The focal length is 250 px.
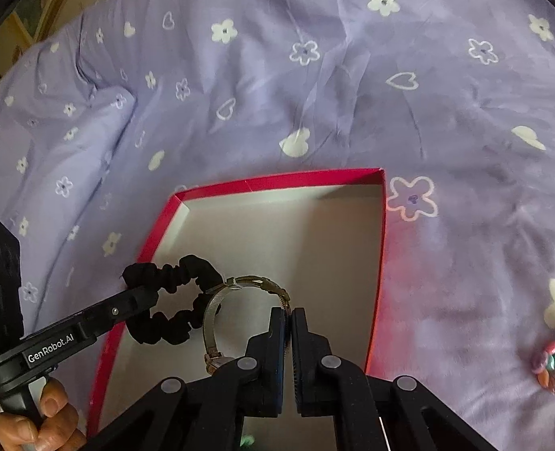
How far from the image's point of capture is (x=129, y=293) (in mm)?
143

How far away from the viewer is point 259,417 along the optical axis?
0.11 meters

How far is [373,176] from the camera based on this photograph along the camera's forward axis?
0.531 feet

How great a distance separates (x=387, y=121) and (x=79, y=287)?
18.29 inches

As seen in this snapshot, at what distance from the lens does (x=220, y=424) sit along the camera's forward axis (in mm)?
46

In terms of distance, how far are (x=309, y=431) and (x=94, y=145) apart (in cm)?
63.7

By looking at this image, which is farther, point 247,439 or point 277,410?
point 247,439

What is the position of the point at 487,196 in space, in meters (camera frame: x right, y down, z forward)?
(0.149, -0.025, 0.128)

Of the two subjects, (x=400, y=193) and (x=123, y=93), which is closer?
(x=400, y=193)

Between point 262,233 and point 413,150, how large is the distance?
14.5 cm

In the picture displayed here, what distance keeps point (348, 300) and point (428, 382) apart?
6.9cm

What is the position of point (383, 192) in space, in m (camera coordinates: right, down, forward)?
(0.067, -0.022, 0.146)

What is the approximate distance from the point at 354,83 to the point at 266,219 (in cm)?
19.4

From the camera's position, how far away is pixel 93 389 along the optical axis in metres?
0.14

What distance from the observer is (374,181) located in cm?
16.5

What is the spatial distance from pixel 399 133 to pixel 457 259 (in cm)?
12.4

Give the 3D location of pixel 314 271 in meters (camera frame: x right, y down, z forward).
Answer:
(0.024, 0.030, 0.159)

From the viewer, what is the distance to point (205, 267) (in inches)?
6.76

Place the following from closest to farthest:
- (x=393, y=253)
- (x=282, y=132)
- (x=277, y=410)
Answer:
(x=277, y=410)
(x=393, y=253)
(x=282, y=132)

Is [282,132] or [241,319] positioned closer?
[241,319]

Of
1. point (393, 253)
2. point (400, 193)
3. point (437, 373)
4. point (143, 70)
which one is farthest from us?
point (143, 70)

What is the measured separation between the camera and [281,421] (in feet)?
0.35

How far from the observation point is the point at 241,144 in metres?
0.29
